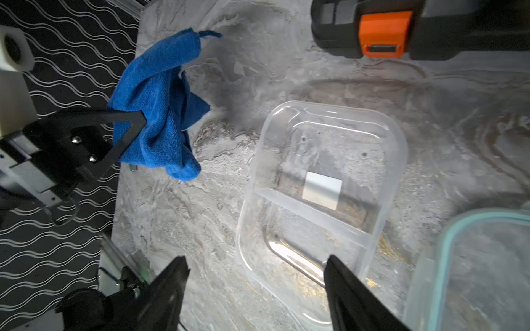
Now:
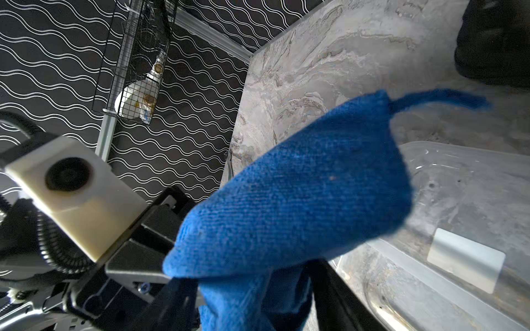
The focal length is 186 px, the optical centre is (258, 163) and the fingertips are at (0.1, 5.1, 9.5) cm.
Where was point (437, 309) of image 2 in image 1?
[308, 231]
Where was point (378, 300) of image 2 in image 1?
[273, 239]
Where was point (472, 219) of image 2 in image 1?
[326, 160]
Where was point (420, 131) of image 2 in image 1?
[296, 95]
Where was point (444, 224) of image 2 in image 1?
[311, 168]
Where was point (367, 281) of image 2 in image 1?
[265, 226]
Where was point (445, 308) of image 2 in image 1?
[312, 229]
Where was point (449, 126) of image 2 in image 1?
[313, 90]
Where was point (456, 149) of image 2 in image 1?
[315, 106]
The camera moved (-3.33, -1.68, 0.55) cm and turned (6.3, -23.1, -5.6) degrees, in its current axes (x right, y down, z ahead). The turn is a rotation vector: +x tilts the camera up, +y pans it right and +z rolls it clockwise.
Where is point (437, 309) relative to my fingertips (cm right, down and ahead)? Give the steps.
Match in image 1: (308, 231)
Lens distortion: small
Corrected for the turn = (308, 231) rotated by (-6.3, 23.1, 5.6) degrees = (399, 285)
Disparity in x = 399 - 437 = -38 px
Pixels from centre = 399 - 258 = 141 px
Depth = (focal length × move right - pixels from centre × move ahead) / disparity = (186 × (-3.33) - 141 × 0.55) / (-38) = (-619.38 - 77.55) / (-38) = -696.93 / (-38) = 18.3 cm
Right of the camera ≈ 17.8 cm
Down from the camera ≈ 13.5 cm
From the fingertips = (right, down, depth) - fingertips = (17.8, 13.5, 18.3) - (0.1, 5.1, 9.5) = (17.7, 8.4, 8.8) cm
Between the fingers? no
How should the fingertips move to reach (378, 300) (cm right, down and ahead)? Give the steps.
Match in image 1: (273, 239)
Lens distortion: small
Corrected for the turn = (273, 239) rotated by (-6.3, 23.1, 5.6) degrees = (348, 281)
Disparity in x = 348 - 378 = -30 px
Pixels from centre = 348 - 258 = 90 px
Depth = (focal length × move right - pixels from centre × move ahead) / disparity = (186 × (-3.33) - 90 × 0.55) / (-30) = (-619.38 - 49.5) / (-30) = -668.88 / (-30) = 22.3 cm
Right of the camera ≈ 14.5 cm
Down from the camera ≈ 15.5 cm
From the fingertips = (right, down, depth) - fingertips = (14.5, 15.5, 22.3) - (0.1, 5.1, 9.5) = (14.4, 10.4, 12.8) cm
Between the fingers? no
